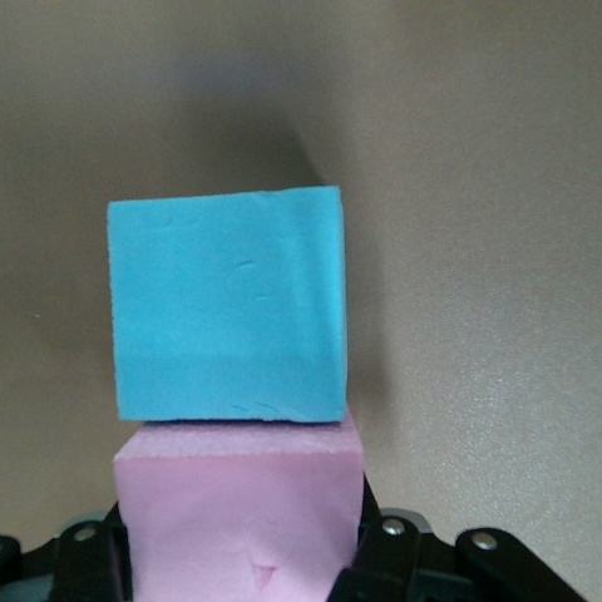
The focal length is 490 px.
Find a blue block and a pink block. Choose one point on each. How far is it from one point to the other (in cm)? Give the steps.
Blue block: pixel (227, 281), depth: about 12.2 cm
Pink block: pixel (241, 513), depth: about 11.0 cm
Gap across the image: about 5.3 cm
Depth gap = 12.2 - 11.0 = 1.2 cm
Distance = sqrt(gap across the image^2 + depth gap^2) = sqrt(5.3^2 + 1.2^2) = 5.4 cm
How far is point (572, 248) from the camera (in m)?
0.167
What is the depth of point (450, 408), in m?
0.175
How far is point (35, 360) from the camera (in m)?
0.196
